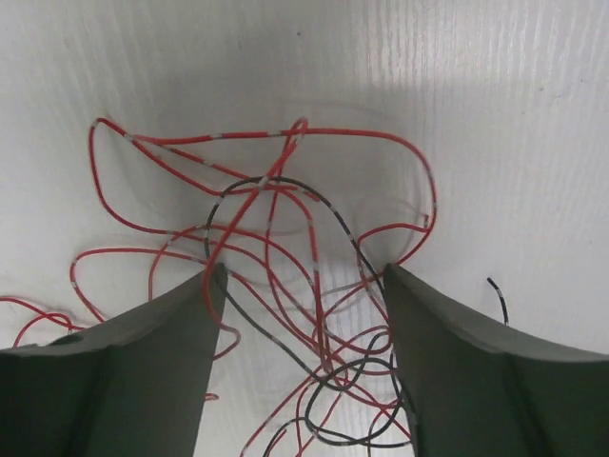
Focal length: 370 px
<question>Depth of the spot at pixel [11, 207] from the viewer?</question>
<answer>141 mm</answer>
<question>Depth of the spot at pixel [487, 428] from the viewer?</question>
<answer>69 mm</answer>
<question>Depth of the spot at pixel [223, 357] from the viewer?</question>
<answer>179 mm</answer>
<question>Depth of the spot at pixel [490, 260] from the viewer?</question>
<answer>149 mm</answer>
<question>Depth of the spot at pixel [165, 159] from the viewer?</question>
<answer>130 mm</answer>
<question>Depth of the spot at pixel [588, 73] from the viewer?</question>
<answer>115 mm</answer>
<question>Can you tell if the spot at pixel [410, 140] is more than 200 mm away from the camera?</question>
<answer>no</answer>
